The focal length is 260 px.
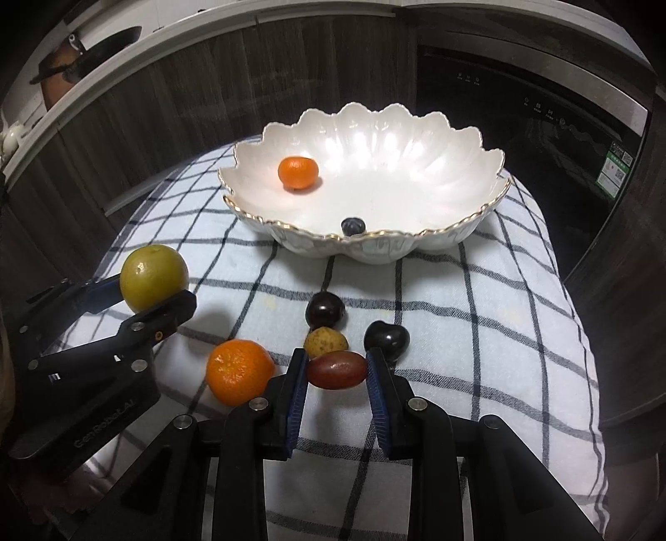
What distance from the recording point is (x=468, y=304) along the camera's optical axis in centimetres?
17.9

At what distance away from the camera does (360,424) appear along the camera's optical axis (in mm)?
140

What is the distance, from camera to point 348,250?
0.16m

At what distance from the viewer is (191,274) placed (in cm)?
22.8

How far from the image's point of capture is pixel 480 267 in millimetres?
198

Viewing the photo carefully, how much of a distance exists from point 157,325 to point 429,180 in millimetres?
297

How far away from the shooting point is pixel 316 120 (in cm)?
30.2

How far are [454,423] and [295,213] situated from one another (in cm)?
23.4

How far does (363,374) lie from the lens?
0.11m

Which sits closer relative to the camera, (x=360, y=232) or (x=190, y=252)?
(x=360, y=232)

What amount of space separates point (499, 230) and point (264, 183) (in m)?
0.26

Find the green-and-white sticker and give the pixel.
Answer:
(615, 168)

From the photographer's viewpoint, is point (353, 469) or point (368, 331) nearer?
point (353, 469)

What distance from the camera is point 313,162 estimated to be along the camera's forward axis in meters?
0.26

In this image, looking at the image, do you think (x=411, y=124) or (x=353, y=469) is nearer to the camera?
(x=353, y=469)

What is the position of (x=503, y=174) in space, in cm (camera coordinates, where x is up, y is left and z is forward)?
(16.3, -24.1, 28.7)

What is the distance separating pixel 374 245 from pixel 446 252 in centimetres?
9.9

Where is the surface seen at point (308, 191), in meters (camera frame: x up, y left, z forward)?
(0.108, 0.032, 0.275)
